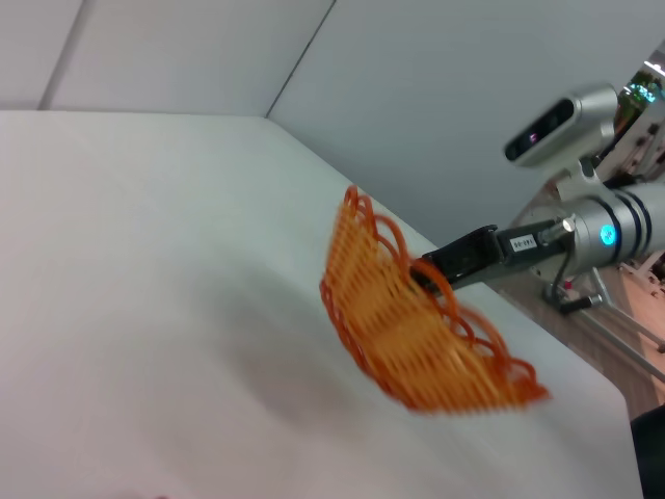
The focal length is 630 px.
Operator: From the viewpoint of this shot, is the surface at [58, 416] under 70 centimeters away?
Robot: Yes
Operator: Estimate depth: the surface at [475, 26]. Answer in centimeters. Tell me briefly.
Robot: From the lens, the surface at [475, 26] is about 80 centimeters away.
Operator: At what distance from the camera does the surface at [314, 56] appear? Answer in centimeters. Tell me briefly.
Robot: The surface at [314, 56] is at a depth of 85 centimeters.
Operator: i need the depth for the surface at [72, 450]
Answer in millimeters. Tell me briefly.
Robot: The surface at [72, 450] has a depth from the camera of 268 millimeters.
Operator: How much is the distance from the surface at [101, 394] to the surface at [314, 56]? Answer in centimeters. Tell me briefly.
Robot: The estimated distance from the surface at [314, 56] to the surface at [101, 394] is 65 centimeters.
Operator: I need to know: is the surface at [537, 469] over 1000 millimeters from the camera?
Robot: No
